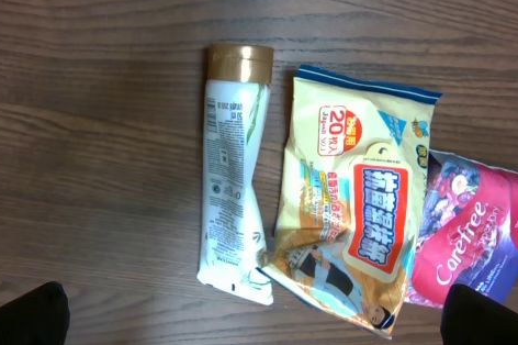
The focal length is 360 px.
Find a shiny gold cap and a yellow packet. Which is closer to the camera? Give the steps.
Shiny gold cap: pixel (239, 62), depth ≈ 24.5 cm
Yellow packet: pixel (356, 149), depth ≈ 27.7 cm
Depths: 24.5 < 27.7
Closer: shiny gold cap
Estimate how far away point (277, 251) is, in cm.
28.9
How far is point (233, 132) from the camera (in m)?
0.254
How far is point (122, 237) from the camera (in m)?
0.322
